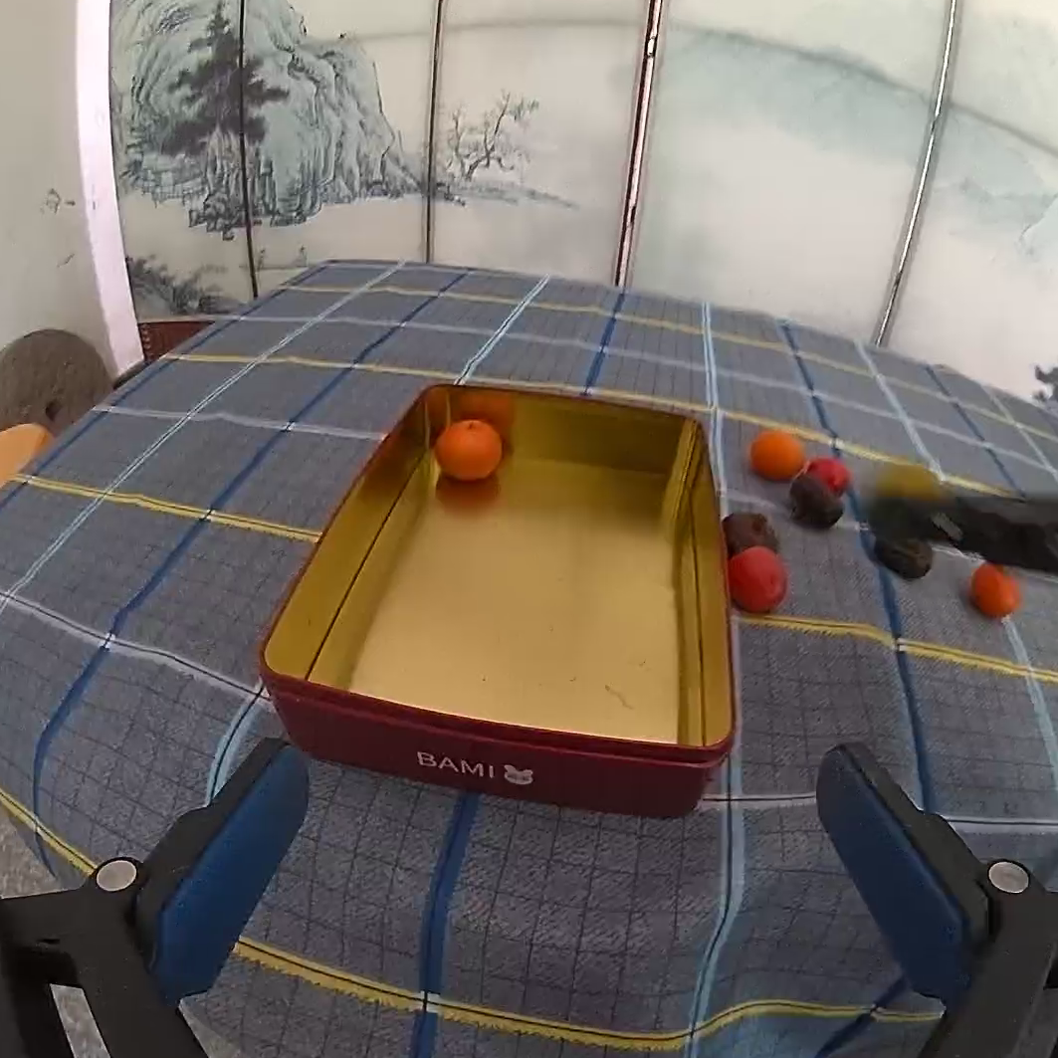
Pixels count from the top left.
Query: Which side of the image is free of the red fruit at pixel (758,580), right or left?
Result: Left.
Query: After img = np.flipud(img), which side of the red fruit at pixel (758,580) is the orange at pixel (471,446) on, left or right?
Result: Left.
